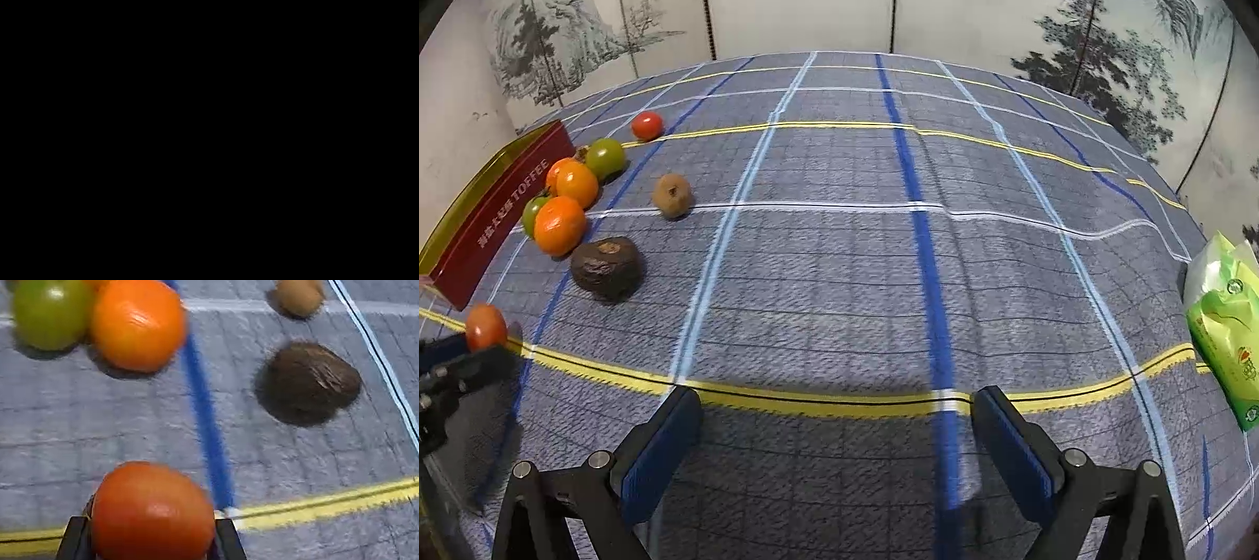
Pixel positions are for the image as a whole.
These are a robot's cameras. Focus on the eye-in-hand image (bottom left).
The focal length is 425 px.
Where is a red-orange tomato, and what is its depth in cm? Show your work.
Pixel: (153, 516)
Edge pixels: (91, 519), (214, 519)
Size in the image = 214 - 91 = 123 px
Actual size: about 3.1 cm
Depth = focal length * actual size / size in the image = 425 * 3.1 / 123 = 10.7 cm
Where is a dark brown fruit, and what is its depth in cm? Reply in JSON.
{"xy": [310, 383], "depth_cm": 15.5}
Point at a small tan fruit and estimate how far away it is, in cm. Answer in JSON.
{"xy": [299, 290], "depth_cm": 19.3}
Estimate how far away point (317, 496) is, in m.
0.15
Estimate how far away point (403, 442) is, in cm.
17.0
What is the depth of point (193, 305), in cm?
20.6
